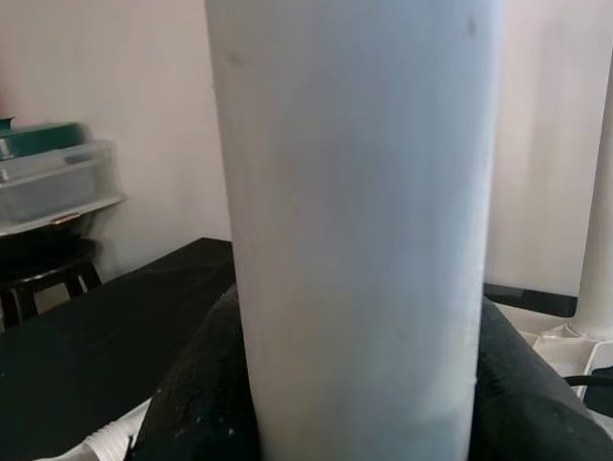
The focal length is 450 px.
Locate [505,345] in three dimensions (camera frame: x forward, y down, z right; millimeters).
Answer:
(66, 17, 29)

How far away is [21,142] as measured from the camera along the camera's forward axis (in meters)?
0.890

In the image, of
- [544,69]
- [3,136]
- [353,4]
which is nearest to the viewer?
[353,4]

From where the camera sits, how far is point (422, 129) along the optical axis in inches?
2.02

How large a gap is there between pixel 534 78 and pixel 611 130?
0.158 metres

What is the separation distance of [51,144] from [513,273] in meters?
0.921

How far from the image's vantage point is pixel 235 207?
6.3 centimetres

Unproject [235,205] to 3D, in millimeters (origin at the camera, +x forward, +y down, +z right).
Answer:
(63, -3, -10)

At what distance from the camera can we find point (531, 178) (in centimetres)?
61.6

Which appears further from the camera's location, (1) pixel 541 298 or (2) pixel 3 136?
(2) pixel 3 136

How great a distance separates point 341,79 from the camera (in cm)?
5.0

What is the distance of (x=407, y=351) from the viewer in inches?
2.15

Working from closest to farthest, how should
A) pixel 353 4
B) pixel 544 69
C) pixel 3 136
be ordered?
1. pixel 353 4
2. pixel 544 69
3. pixel 3 136

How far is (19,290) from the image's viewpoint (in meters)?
0.919

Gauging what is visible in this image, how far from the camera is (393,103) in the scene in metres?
0.050

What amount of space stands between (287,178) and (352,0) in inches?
0.82

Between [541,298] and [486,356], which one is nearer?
[486,356]

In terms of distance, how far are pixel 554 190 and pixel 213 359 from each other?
649 mm

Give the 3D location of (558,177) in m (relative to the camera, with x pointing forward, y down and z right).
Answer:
(0.599, -0.070, 0.336)

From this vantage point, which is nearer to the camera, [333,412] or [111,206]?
[333,412]

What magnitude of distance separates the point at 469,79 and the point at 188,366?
0.053 meters

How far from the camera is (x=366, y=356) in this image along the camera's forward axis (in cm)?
5.5
